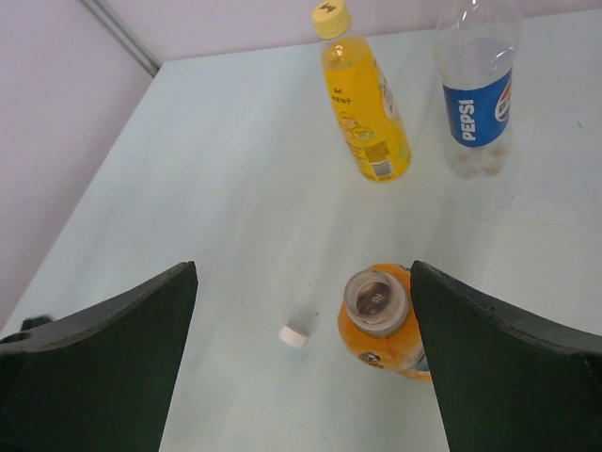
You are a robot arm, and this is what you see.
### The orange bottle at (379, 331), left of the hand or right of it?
right

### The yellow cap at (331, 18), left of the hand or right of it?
right

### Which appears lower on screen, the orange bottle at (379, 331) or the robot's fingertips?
the orange bottle at (379, 331)

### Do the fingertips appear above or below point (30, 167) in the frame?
below

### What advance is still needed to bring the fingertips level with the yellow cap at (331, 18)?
around 233 millimetres

